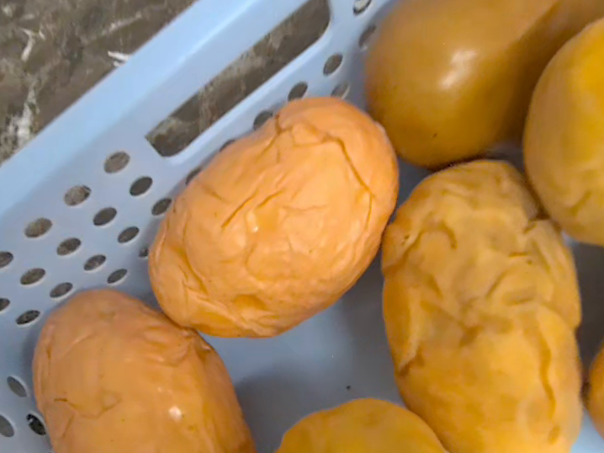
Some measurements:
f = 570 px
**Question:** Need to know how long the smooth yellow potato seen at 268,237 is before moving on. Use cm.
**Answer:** 8.2

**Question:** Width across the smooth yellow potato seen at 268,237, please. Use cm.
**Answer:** 5.5

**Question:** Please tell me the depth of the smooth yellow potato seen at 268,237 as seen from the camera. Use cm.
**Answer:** 16.4

